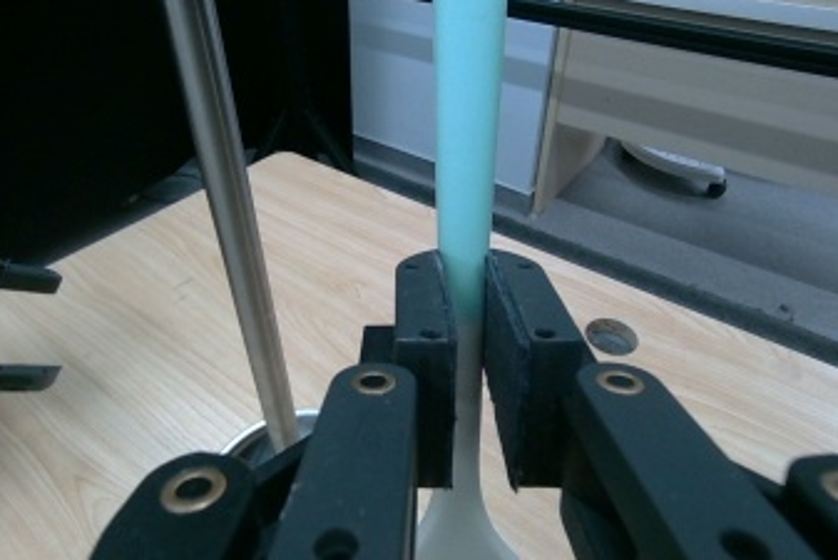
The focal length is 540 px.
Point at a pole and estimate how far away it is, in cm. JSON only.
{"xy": [227, 197], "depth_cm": 23.3}
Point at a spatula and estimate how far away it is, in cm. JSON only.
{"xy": [468, 150], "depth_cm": 8.9}
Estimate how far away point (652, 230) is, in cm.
167.0
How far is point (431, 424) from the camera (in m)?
0.08
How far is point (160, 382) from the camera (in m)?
0.48
